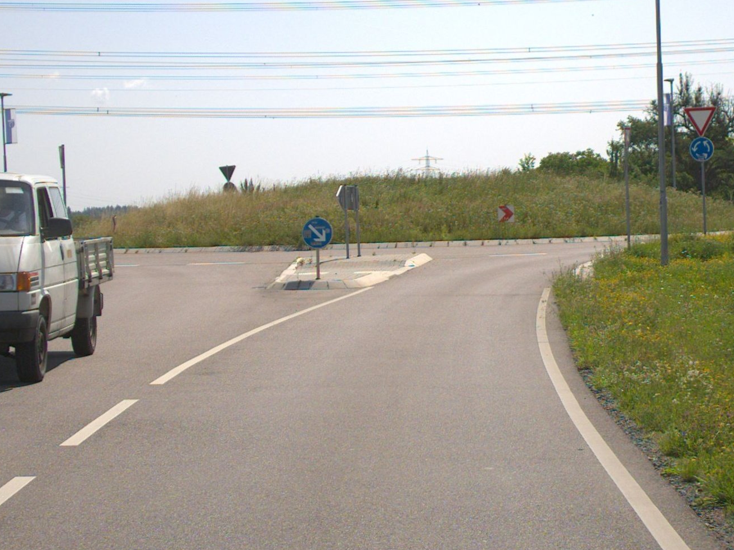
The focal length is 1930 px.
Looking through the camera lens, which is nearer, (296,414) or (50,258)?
(296,414)

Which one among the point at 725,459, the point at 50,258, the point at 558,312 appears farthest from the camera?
the point at 558,312

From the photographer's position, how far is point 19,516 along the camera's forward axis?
31.8 ft

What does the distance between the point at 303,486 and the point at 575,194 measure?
5160 cm

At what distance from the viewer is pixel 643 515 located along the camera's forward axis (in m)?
9.60

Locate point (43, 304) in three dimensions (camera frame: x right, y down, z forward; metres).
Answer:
(-2.91, 0.26, 17.41)

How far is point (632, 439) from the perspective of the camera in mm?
12613

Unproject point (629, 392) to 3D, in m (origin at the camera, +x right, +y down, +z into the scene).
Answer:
(2.09, 0.93, 15.36)

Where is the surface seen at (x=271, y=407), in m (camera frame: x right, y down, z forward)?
(-0.74, 1.02, 14.93)

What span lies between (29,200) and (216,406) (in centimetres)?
469

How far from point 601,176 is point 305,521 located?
58.7m

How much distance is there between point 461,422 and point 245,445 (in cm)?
193

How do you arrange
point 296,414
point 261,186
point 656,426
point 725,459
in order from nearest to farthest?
point 725,459, point 656,426, point 296,414, point 261,186

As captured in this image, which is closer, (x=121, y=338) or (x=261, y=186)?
(x=121, y=338)

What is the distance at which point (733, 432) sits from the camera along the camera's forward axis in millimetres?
11652

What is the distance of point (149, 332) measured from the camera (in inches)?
954

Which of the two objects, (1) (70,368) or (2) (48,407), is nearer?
(2) (48,407)

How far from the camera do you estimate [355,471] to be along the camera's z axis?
36.7ft

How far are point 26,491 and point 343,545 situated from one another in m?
2.47

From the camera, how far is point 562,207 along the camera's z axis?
58.2 meters

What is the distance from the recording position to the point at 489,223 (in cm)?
5805

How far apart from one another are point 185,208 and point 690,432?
169 feet

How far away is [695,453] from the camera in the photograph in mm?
11652
